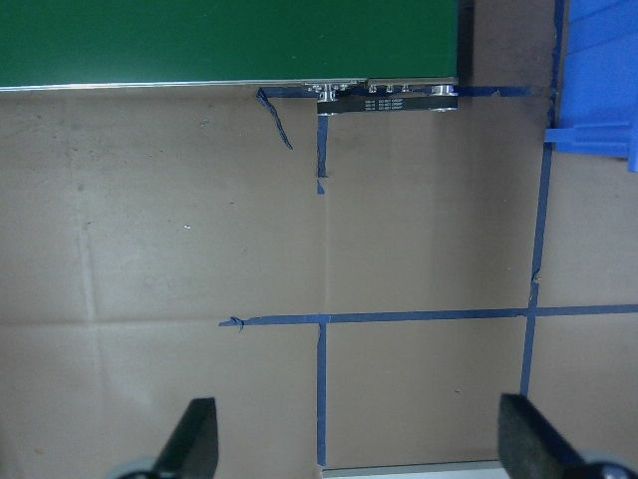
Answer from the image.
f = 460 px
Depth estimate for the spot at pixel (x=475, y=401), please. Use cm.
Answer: 55.0 cm
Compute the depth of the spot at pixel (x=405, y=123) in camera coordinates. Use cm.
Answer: 47.8 cm
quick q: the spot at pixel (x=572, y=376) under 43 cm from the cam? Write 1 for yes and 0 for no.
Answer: 0
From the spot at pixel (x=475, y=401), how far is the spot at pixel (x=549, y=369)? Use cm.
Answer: 9.6 cm
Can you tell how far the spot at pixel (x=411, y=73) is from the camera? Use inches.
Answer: 15.5 in
